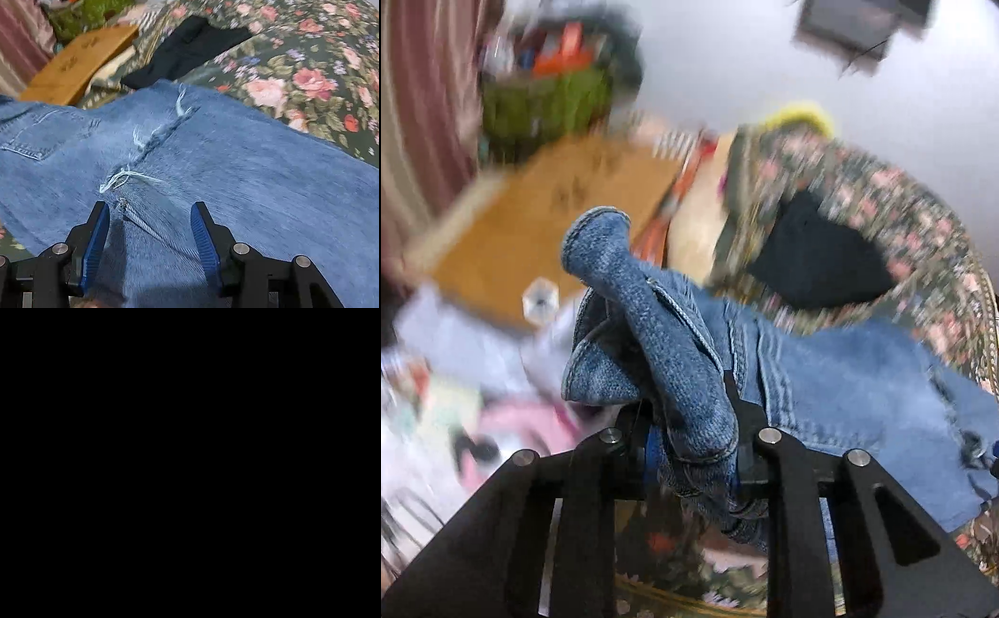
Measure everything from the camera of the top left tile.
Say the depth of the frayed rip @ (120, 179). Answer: 14.3 centimetres.
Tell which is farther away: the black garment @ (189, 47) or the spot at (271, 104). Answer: The black garment @ (189, 47).
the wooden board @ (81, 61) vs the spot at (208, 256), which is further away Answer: The wooden board @ (81, 61).
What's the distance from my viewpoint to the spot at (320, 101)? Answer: 23.5 centimetres.
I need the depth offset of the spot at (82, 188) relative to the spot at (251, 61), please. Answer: -13.9 centimetres.
